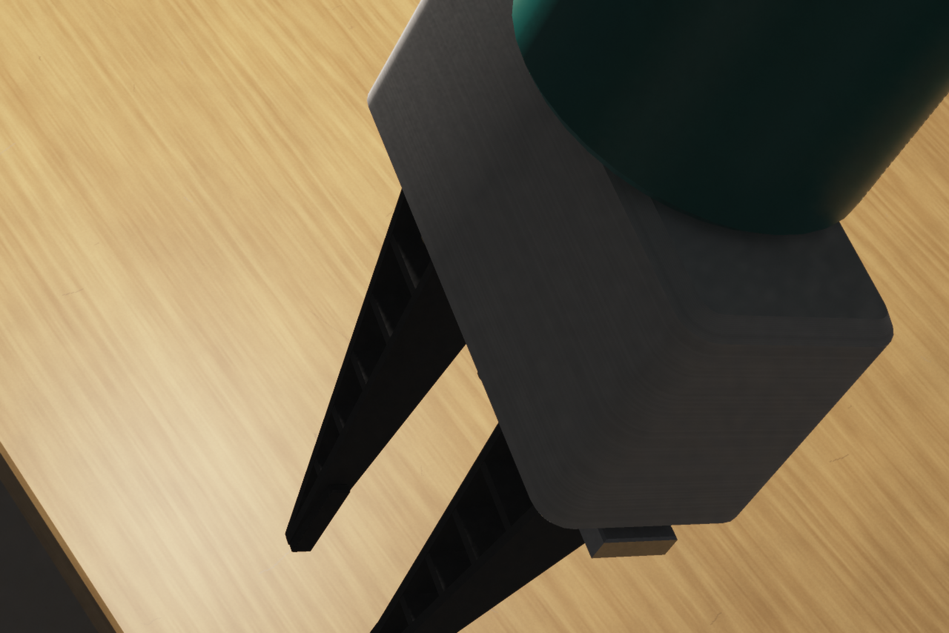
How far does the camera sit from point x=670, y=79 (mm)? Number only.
343
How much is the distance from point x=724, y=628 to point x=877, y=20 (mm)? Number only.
539
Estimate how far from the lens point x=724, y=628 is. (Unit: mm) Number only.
839
